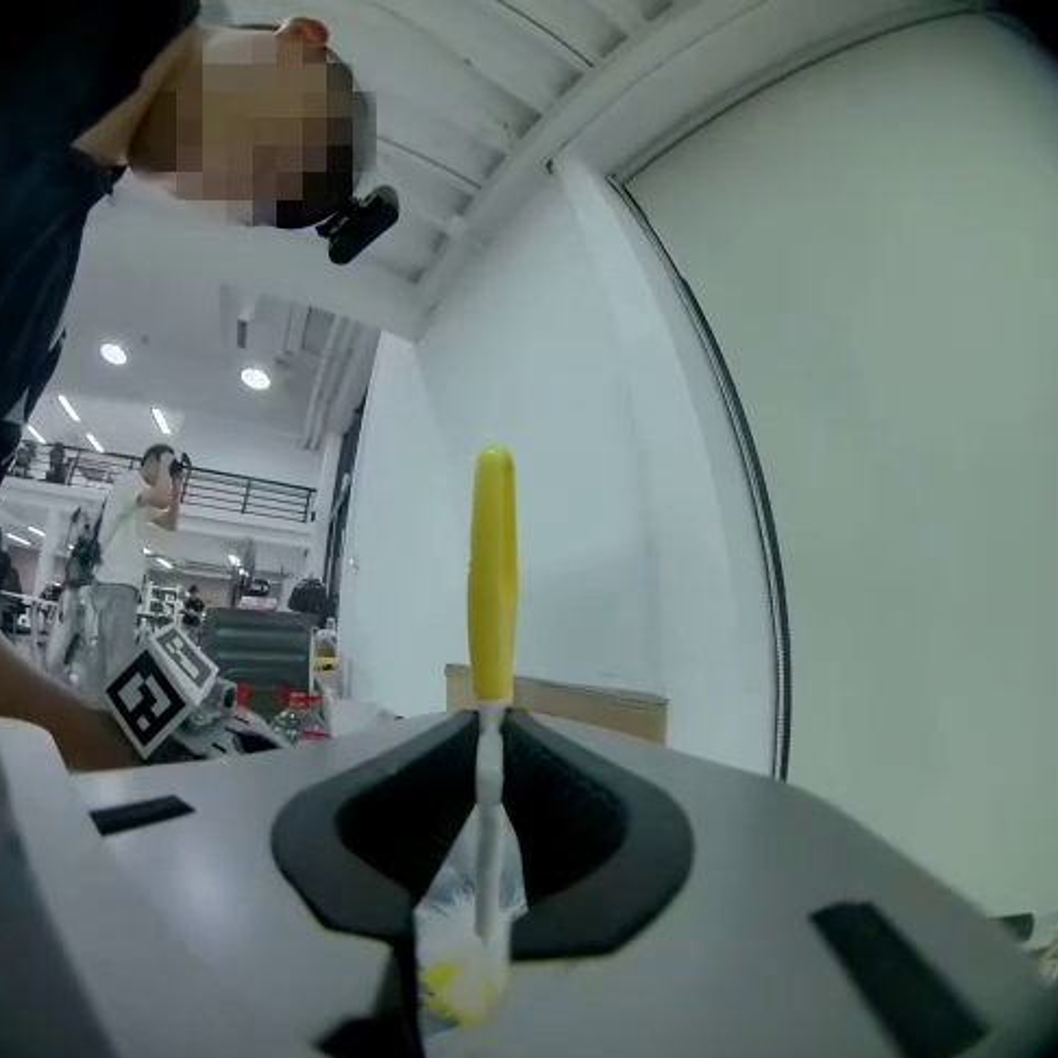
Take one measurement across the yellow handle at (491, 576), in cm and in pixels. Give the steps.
Real span ≈ 8.8 cm
Edge pixels: (491, 447), (491, 702)
Apparent span = 702 - 447 = 255 px
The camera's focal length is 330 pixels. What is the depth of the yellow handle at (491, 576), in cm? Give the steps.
Depth = focal length * real span / apparent span = 330 * 8.8 / 255 = 11.4 cm
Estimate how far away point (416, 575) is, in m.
1.15
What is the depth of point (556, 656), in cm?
56.9
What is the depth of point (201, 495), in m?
4.74
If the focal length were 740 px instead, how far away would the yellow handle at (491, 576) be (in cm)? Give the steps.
Depth = focal length * real span / apparent span = 740 * 8.8 / 255 = 25.5 cm
